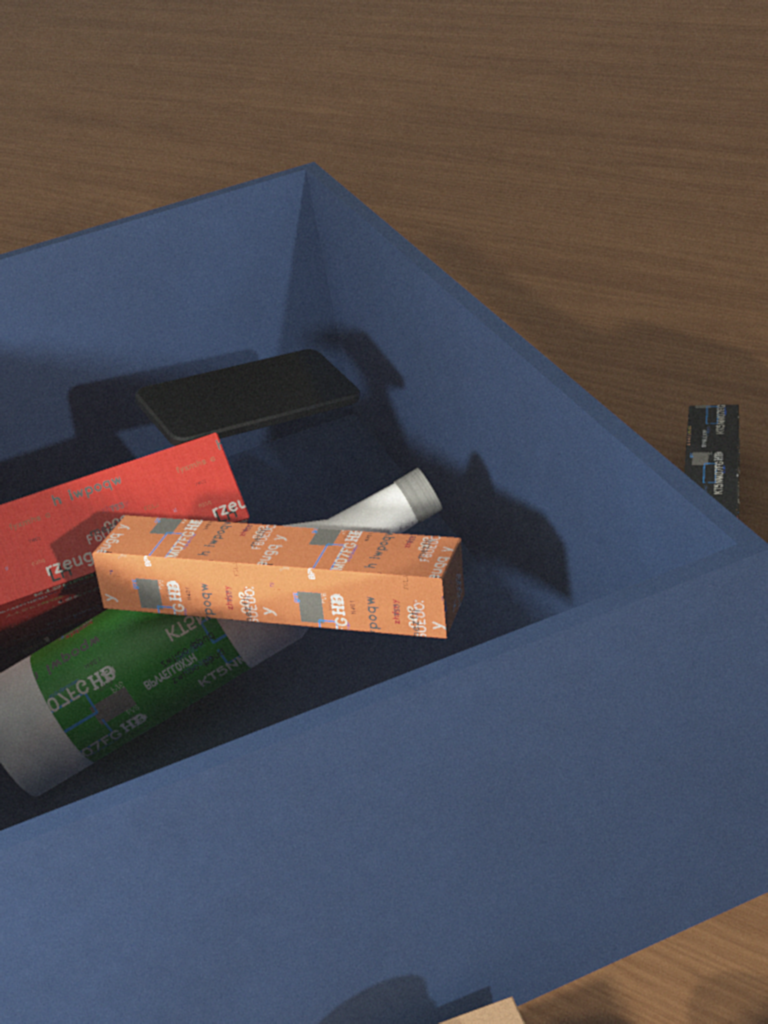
> what's the gap in depth from the box seen at (x=283, y=575) to the phone seen at (x=246, y=396)
Roughly is fine.
183 millimetres
> what's the gap in depth from point (x=577, y=816) to point (x=699, y=267)
Roughly is fine.
682 millimetres
> what's the gap in depth from point (x=671, y=1007) to point (x=485, y=429)
Roughly is fine.
203 millimetres
> what's the gap in depth from point (x=766, y=720) to the bottle seen at (x=151, y=663)
Roughly is fine.
167 millimetres
> Given 800 millimetres, is point (x=410, y=389) nearer the camera than that? True or false?
false
> Could you tell me how far apart the phone seen at (x=246, y=396) and the bottle seen at (x=151, y=663) really are? Roughly is fine.
214 millimetres
> please estimate depth for point (x=351, y=345)
Roughly is fine.
1138 millimetres
